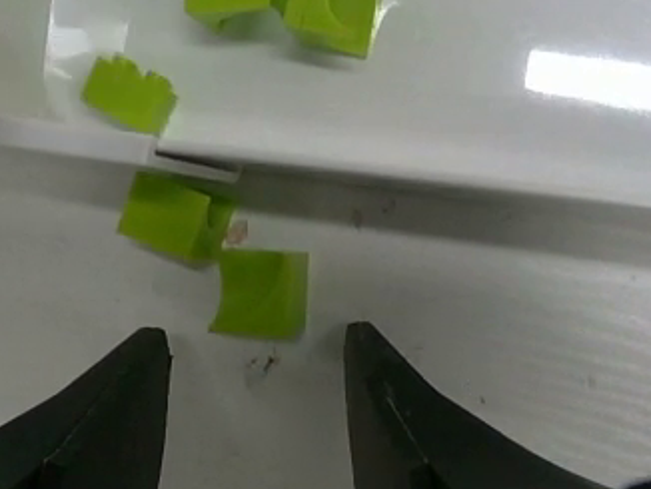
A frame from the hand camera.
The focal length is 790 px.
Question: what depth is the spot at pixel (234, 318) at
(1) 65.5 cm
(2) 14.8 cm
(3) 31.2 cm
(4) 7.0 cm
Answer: 2

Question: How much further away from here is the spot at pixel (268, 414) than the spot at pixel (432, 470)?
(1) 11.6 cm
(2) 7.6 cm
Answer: 2

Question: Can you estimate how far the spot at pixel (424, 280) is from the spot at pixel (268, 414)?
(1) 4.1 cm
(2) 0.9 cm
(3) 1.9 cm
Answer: 1

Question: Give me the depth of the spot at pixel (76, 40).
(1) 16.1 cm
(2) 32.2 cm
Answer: 1

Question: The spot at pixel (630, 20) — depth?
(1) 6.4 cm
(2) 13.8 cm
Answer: 2

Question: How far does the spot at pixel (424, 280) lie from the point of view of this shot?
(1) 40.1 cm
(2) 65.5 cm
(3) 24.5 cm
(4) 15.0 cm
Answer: 4

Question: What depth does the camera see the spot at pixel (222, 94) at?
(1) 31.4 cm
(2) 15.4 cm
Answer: 2

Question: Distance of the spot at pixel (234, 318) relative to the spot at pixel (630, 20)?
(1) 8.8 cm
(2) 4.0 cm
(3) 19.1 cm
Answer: 1

